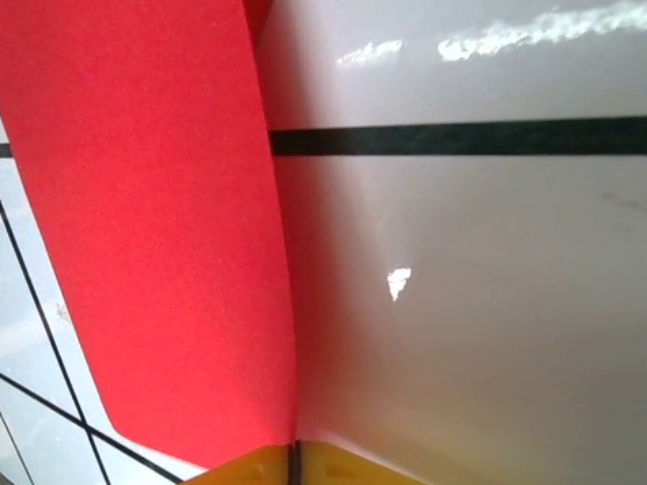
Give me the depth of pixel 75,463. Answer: 20.9 centimeters
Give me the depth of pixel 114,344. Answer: 13.6 centimeters
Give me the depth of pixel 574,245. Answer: 6.4 centimeters
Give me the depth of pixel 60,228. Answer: 12.9 centimeters
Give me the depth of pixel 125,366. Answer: 13.7 centimeters
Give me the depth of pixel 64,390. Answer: 18.3 centimeters
